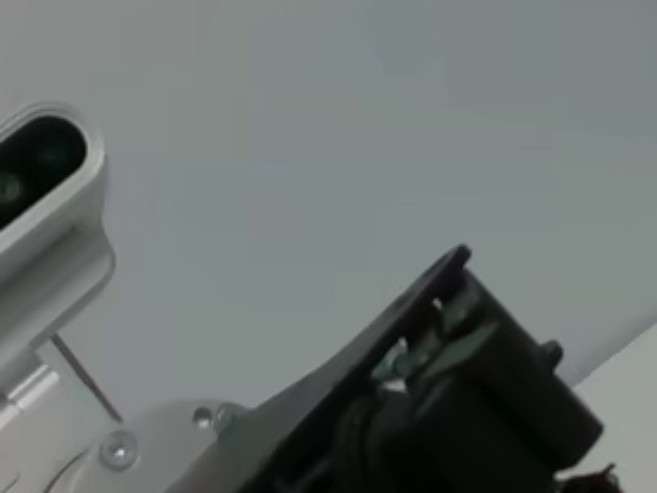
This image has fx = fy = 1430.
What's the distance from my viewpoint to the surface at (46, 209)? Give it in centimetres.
31.7 cm
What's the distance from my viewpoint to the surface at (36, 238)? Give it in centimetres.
32.0 cm
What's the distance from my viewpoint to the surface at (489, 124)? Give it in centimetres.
87.5 cm
